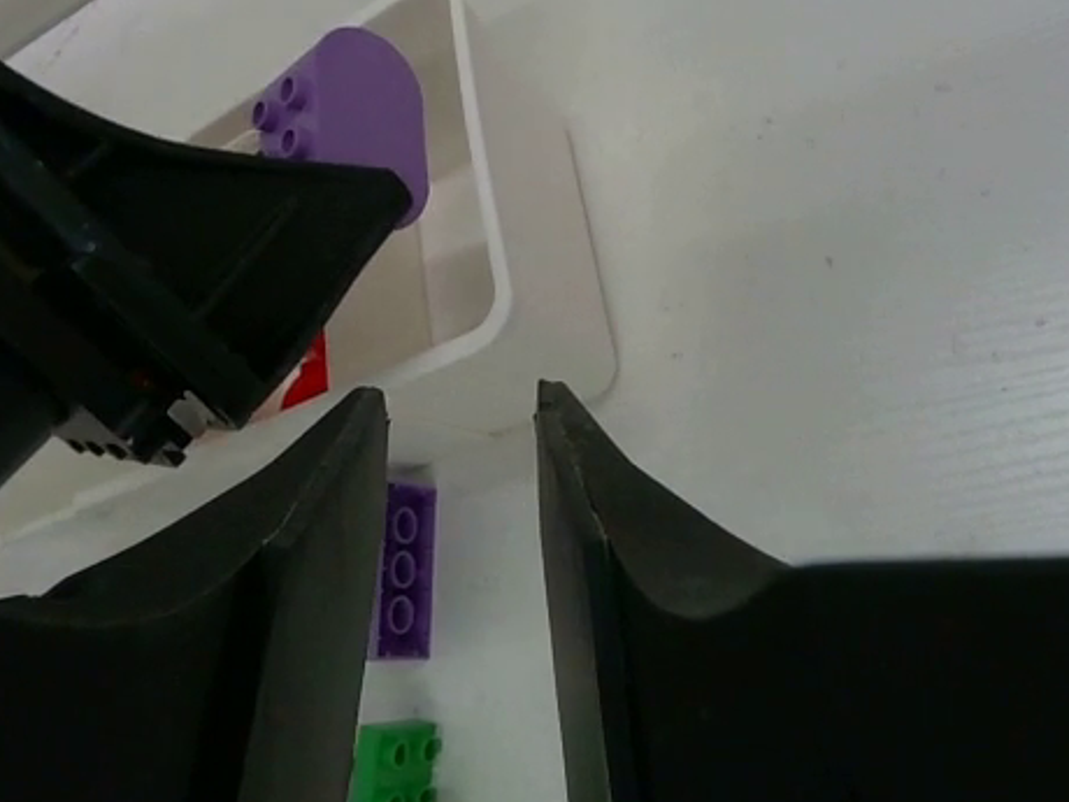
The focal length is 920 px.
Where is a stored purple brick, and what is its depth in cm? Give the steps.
Location: (345, 105)
Edges: (281, 74), (423, 149)
Size in pixels = √((423 - 281)² + (149 - 74)²) = 161 px
Real size ≈ 4.5 cm
Distance = focal length · real size / size in pixels = 920 · 4.5 / 161 = 25.7 cm
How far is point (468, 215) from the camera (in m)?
0.392
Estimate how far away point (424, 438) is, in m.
0.331
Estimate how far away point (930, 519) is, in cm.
25.9
